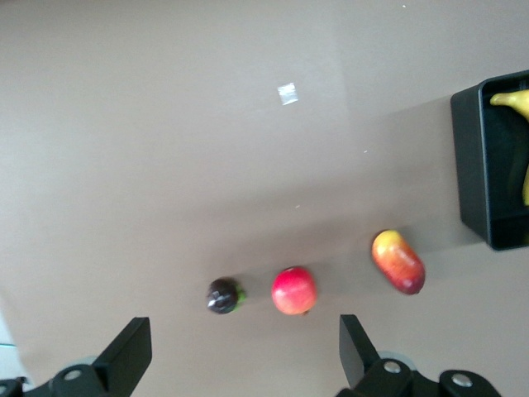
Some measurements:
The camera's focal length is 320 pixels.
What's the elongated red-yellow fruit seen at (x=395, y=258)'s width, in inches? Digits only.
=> 2.4
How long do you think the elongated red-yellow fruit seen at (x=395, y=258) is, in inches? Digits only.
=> 4.5
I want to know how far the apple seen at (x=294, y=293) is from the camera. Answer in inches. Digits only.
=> 21.1
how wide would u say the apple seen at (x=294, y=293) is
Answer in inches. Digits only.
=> 3.0
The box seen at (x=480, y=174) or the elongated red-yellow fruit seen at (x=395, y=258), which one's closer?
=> box
